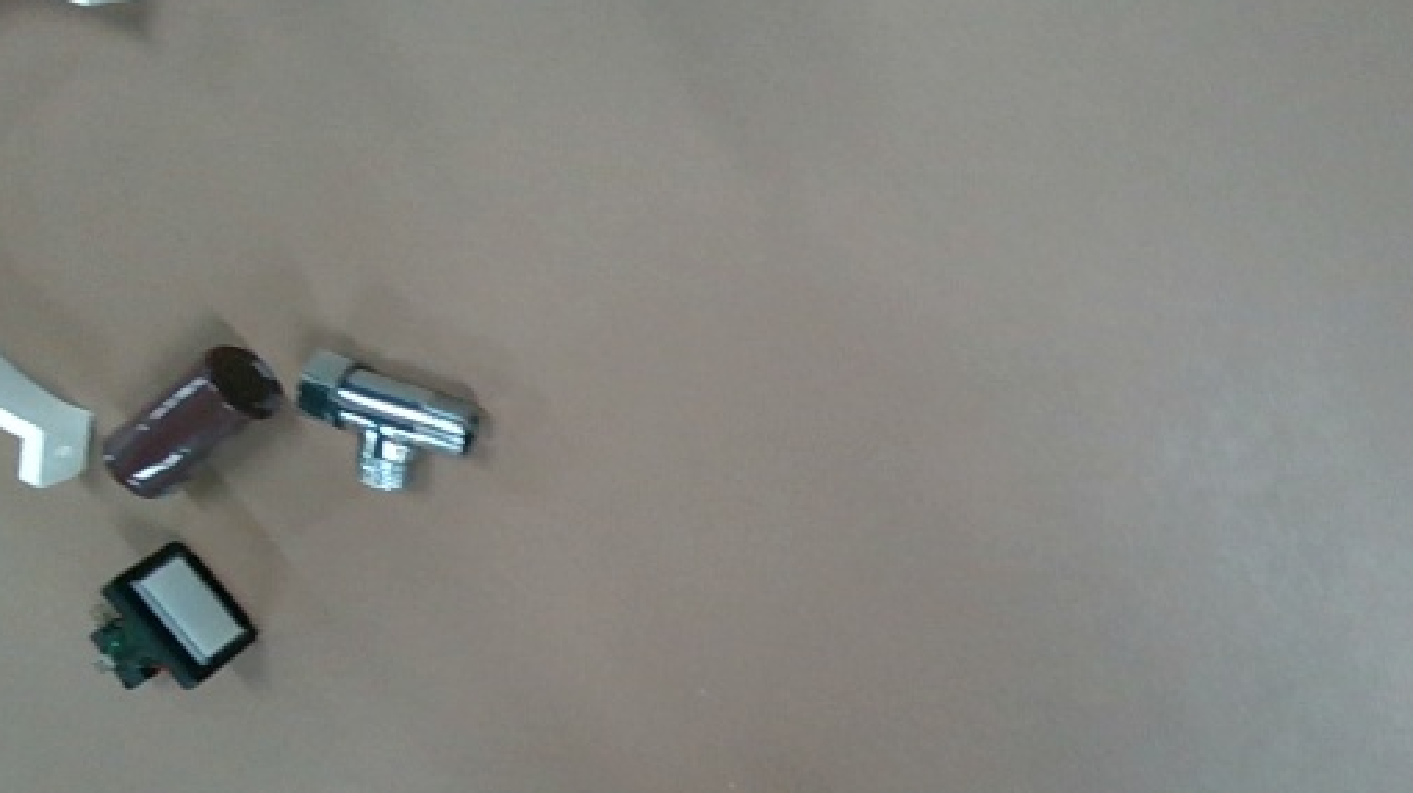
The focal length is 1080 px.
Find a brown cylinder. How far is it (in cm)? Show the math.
Pixel: (231, 392)
Edges: (118, 477), (264, 363)
Apparent size = √((264 − 118)² + (477 − 363)²) = 185 px
Physical size ≈ 6.5 cm
Depth = focal length × physical size ÷ apparent size = 1080 × 6.5 ÷ 185 = 37.9 cm
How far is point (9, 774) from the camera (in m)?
0.490
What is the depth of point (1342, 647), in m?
0.354
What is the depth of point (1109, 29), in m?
0.296
